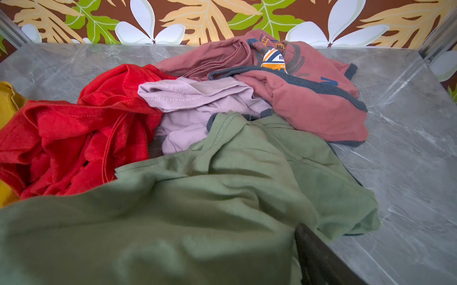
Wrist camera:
Input: Suppose someone pokes the red garment @ (65,144) so it slides left in the picture; does it go toward the centre or away from the centre of the frame?
Output: Away from the centre.
Input: Where, right or left, would the red garment @ (65,144) be in a left-right mirrored copy of the picture?
Output: Right.
